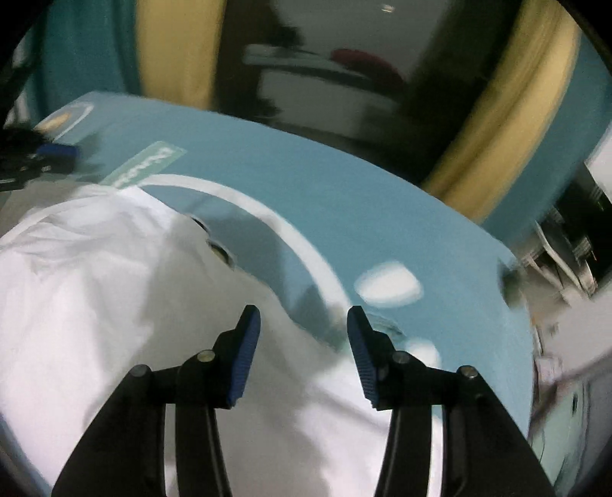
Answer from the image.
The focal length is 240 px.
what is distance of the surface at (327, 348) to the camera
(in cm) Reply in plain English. 15.4 cm or so.
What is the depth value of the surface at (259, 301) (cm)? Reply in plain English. 16.4 cm or so.
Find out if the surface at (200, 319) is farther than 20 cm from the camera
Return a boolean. false
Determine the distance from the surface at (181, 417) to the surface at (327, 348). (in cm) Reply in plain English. ~12.1 cm
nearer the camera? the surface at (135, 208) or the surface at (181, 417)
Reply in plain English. The surface at (181, 417), I think.
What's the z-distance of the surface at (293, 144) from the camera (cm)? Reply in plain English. Close to 29.8 cm.
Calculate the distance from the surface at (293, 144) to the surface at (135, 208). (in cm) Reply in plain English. Just about 21.6 cm.
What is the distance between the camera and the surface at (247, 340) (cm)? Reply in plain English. Depth: 9.6 cm.
